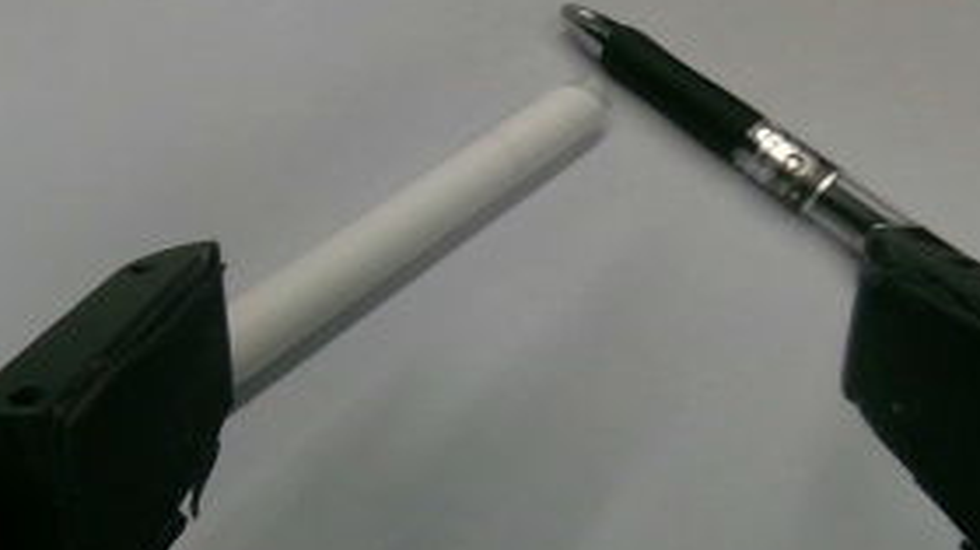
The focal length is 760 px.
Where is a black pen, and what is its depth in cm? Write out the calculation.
Pixel: (775, 159)
Opposite edges: (712, 152), (745, 107)
Size in the image = √((745 − 712)² + (152 − 107)²) = 56 px
Physical size ≈ 1.1 cm
Depth = focal length × physical size ÷ size in the image = 760 × 1.1 ÷ 56 = 14.9 cm
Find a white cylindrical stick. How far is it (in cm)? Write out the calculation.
Pixel: (285, 310)
Opposite edges: (389, 198), (426, 250)
Size in the image = √((426 − 389)² + (250 − 198)²) = 64 px
Physical size ≈ 1.2 cm
Depth = focal length × physical size ÷ size in the image = 760 × 1.2 ÷ 64 = 14.2 cm
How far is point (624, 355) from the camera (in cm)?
14.1
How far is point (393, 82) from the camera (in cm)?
17.8
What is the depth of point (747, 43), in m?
0.187
